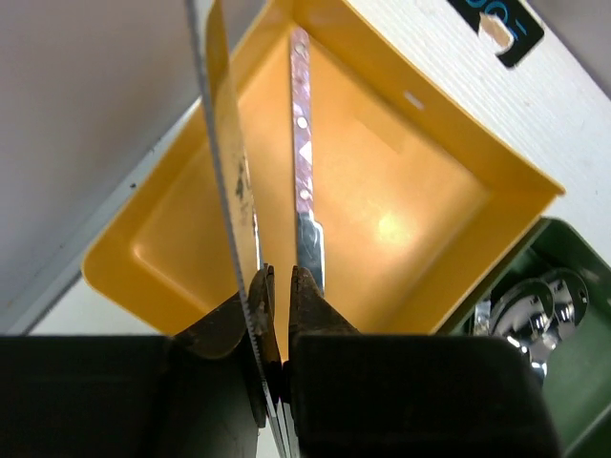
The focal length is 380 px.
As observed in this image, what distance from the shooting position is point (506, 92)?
10.06 inches

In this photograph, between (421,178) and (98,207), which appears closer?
(421,178)

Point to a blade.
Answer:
(221,143)

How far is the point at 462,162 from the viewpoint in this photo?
0.830 ft

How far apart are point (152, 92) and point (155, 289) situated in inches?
4.86

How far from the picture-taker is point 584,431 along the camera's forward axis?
28.8 centimetres

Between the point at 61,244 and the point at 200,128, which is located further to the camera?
the point at 61,244

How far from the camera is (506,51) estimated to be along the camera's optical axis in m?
0.25

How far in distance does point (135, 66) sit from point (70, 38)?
0.164ft

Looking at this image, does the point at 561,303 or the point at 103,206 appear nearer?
the point at 561,303

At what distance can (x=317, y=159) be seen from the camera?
0.834 ft

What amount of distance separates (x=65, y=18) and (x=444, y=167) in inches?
8.87

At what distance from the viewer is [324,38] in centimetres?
23.1

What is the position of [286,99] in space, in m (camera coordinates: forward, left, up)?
(0.248, 0.008, 0.088)

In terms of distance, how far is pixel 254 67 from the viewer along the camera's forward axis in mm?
236

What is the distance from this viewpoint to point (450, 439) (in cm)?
2.9

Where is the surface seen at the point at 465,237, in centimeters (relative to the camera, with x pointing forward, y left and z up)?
(25.6, -11.4, -0.3)

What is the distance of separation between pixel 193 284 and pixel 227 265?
0.03 meters
